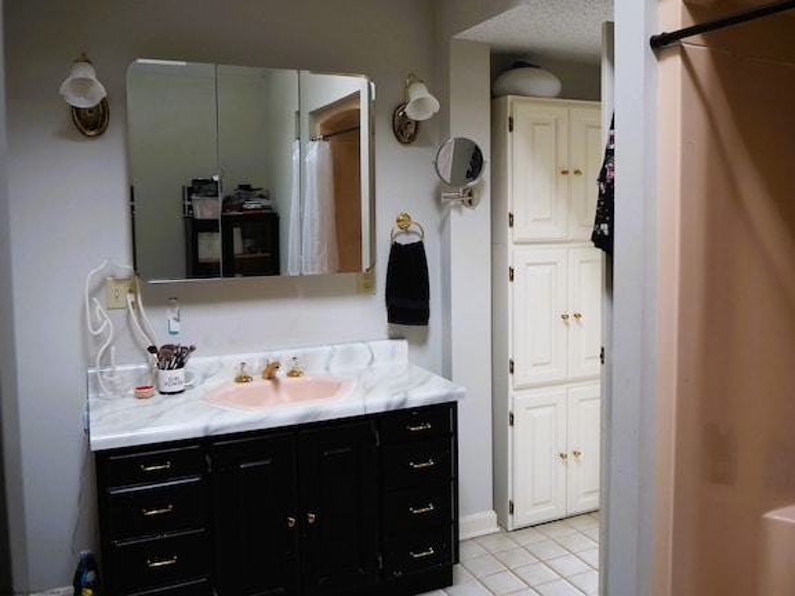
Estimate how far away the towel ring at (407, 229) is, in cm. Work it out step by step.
Edges: (390, 232), (424, 232)
Actual size ≈ 15.2 cm
Apparent size = 424 − 390 = 34 px
Focal length ≈ 690 px
Distance = focal length × actual size / apparent size = 690 × 15.2 / 34 = 308.5 cm
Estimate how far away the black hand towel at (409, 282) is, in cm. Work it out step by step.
Edges: (407, 242), (407, 326)
Actual size ≈ 36.2 cm
Apparent size = 326 − 242 = 84 px
Distance = focal length × actual size / apparent size = 690 × 36.2 / 84 = 297.4 cm
